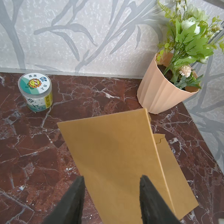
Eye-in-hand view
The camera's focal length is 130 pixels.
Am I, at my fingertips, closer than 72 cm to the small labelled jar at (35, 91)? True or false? True.
